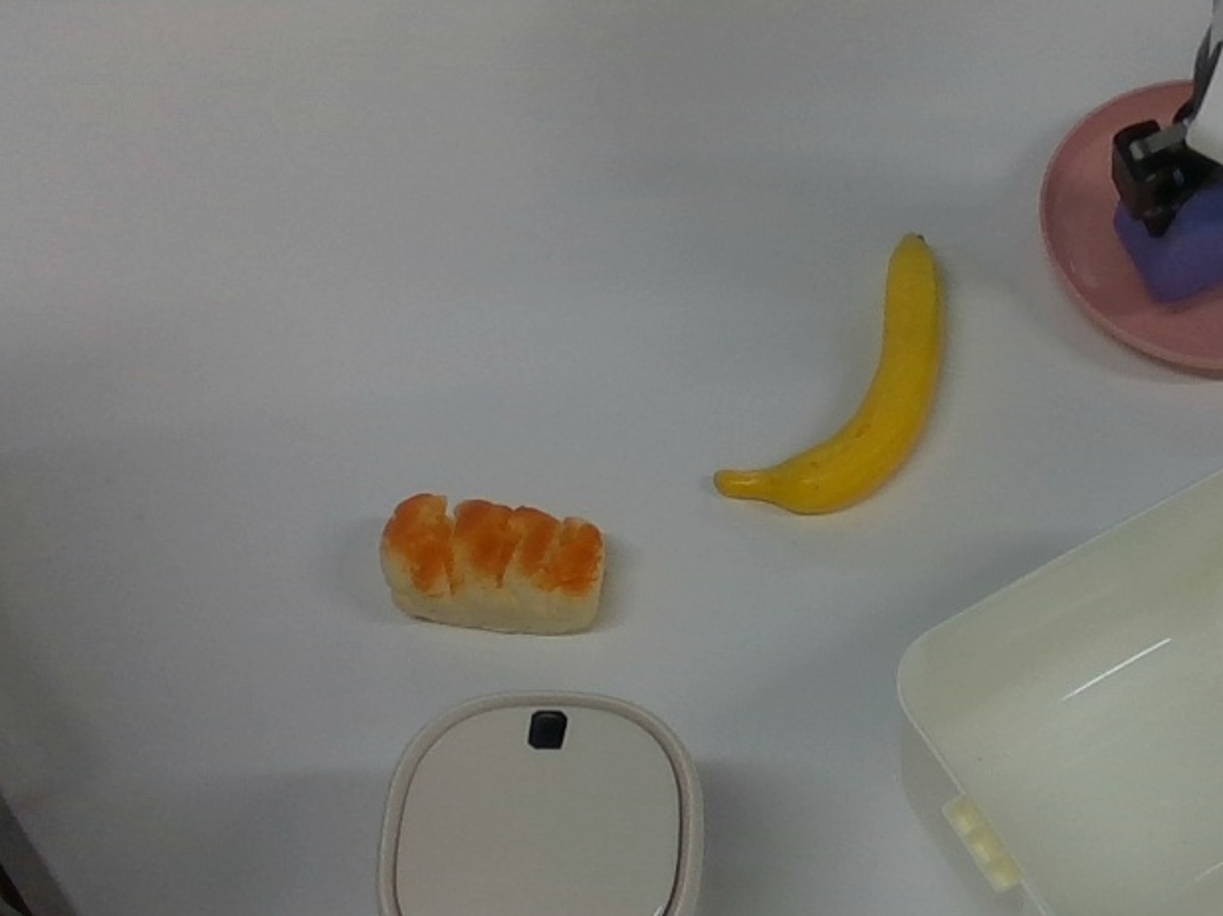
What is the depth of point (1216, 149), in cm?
75.1
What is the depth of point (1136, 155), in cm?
85.0
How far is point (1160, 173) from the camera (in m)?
0.860
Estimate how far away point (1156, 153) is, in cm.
85.3
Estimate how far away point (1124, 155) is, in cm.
85.9
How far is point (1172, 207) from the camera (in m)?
0.907
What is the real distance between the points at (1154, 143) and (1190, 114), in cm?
2.1
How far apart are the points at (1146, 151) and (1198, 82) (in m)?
0.041
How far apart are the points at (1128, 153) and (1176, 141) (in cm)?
2.3
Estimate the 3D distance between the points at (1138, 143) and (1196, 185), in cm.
4.8
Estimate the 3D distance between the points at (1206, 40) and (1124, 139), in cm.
6.3
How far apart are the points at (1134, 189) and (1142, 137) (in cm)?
2.5
